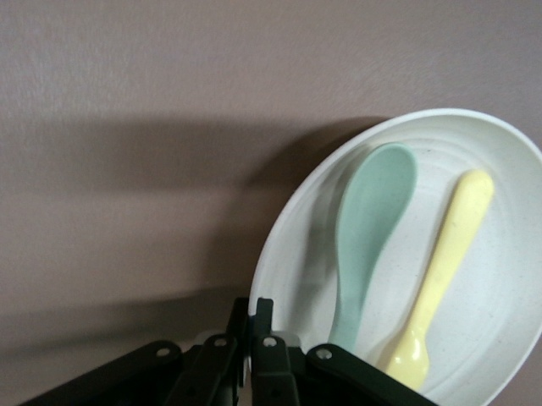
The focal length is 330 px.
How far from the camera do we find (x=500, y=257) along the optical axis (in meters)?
0.208

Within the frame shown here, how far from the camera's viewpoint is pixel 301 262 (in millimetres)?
169

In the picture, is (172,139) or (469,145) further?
(469,145)

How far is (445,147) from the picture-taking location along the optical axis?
0.171m

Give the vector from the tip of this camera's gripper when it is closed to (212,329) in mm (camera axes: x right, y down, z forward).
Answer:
(-21, 0, 3)

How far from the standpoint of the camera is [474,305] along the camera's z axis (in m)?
0.214

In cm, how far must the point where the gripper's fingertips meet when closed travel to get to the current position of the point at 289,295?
2.5

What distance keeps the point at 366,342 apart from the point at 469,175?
11.5cm

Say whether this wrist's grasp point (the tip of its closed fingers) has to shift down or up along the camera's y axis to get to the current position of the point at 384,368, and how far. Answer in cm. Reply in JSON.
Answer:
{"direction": "down", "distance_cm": 3.6}

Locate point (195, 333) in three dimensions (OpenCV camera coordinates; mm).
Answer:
(-39, 64, 164)

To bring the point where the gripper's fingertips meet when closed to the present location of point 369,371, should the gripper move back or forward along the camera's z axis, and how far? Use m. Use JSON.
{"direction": "back", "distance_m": 0.063}

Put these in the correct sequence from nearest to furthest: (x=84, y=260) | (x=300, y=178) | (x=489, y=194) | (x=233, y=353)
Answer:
(x=233, y=353)
(x=84, y=260)
(x=300, y=178)
(x=489, y=194)

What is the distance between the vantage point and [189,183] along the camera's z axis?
146mm

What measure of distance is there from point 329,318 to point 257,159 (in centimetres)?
9.9

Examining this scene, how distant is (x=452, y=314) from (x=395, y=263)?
0.063 metres

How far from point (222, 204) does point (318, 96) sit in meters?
0.069

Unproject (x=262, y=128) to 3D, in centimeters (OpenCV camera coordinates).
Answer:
(-0.5, -3.6, 15.1)

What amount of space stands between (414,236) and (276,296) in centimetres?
8.8

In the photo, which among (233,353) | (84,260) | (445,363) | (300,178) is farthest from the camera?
(445,363)

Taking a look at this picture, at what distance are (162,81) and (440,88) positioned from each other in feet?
0.471

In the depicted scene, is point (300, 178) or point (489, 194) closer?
point (300, 178)

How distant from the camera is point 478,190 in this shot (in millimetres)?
184

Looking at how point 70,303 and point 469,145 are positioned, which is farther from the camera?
point 469,145

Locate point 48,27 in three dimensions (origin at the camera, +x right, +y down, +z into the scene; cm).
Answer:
(-8.1, -6.5, 11.8)

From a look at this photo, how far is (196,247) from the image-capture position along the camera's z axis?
15.4cm

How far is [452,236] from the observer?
0.190 metres

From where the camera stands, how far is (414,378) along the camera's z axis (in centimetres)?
20.1
